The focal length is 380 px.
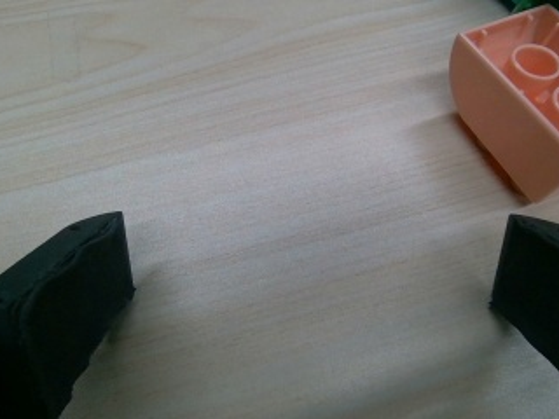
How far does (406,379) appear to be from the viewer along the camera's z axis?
88 mm

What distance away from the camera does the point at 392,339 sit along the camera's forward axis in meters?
0.092

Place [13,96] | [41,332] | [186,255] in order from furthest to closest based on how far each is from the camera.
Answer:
[13,96]
[186,255]
[41,332]

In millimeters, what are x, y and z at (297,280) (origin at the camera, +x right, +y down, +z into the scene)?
(5, 18, 99)

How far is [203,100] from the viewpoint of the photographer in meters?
0.126

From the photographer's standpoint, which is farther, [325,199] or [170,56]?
[170,56]

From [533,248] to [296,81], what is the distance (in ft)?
0.288

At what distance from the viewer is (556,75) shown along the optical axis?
0.099 m

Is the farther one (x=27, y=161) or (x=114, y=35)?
(x=114, y=35)

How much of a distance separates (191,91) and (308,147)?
0.045m

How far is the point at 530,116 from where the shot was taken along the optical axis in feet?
0.303

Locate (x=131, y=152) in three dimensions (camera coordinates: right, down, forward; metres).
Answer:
(-0.046, -0.018, 0.116)

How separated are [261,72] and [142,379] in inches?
3.97

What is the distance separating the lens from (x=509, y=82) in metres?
0.095

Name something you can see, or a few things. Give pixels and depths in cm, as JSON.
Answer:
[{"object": "peach brick", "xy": [540, 100], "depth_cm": 9.9}]

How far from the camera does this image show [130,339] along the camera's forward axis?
0.092 m

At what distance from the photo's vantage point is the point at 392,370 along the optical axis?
89 millimetres
